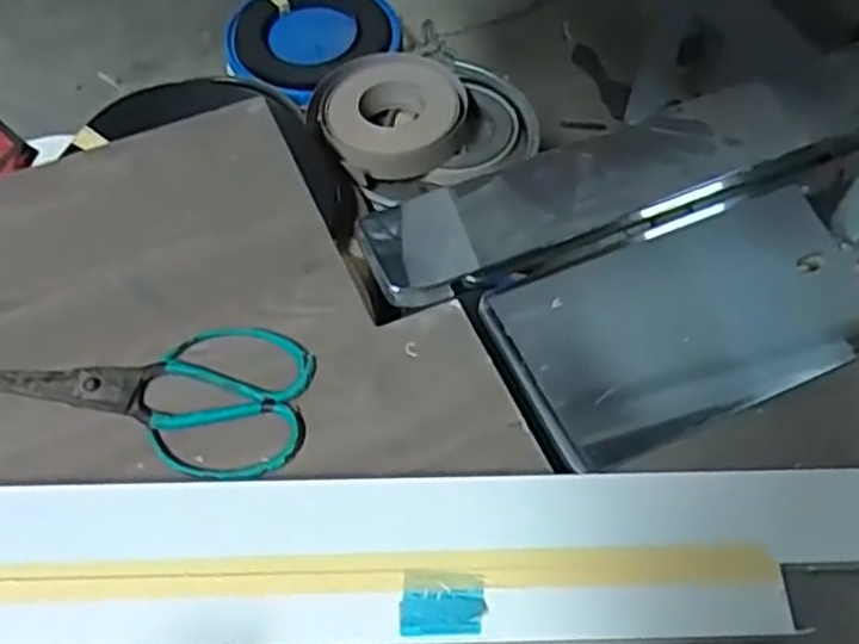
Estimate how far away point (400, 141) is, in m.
1.18
